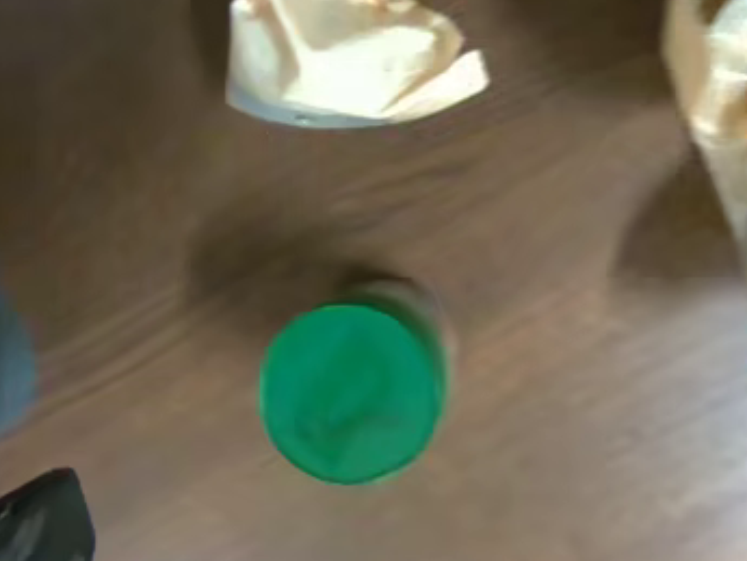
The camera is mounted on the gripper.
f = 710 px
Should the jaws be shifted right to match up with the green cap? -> No
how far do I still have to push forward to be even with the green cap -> 13 centimeters
